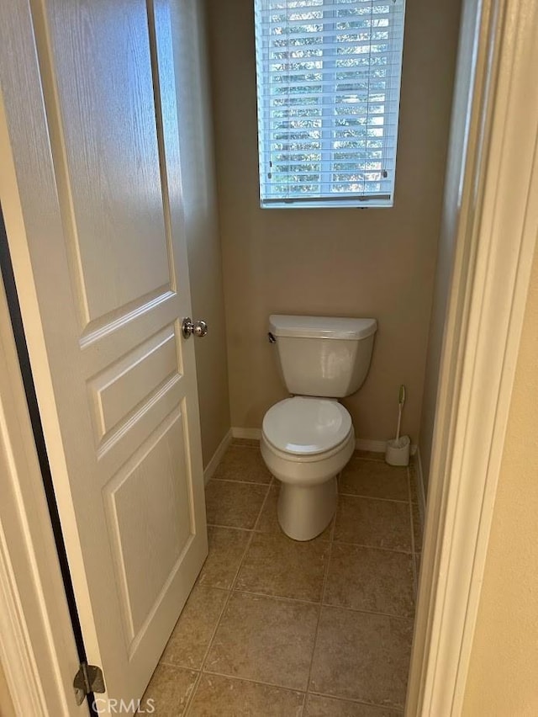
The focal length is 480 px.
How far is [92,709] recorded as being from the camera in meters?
1.20

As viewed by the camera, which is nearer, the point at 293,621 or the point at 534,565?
the point at 534,565

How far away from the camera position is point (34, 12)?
81 cm

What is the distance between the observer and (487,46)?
1.77 feet

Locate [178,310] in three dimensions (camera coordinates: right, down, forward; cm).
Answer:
(-27, -15, 147)

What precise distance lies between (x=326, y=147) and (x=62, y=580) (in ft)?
6.37

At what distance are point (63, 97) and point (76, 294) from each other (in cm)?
36

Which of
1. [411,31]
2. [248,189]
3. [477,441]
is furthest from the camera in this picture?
[248,189]

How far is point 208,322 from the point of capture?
2270 mm

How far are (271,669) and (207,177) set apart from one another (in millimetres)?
1904

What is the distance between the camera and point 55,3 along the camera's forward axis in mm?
862

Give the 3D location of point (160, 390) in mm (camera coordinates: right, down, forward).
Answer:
(-307, 92, 1379)

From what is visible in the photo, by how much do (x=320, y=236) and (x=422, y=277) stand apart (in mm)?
509

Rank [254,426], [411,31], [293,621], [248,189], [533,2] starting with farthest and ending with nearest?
[254,426] → [248,189] → [411,31] → [293,621] → [533,2]

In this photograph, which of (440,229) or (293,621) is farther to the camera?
(440,229)

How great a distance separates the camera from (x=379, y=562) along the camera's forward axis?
6.01 ft

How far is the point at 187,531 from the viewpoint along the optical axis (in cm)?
163

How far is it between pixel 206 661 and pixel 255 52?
232cm

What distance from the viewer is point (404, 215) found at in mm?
2170

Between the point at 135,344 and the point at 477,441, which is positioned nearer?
the point at 477,441

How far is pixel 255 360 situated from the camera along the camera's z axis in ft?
8.43

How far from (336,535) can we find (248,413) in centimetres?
91

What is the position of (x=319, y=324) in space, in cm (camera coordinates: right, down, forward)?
(23, -16, 221)
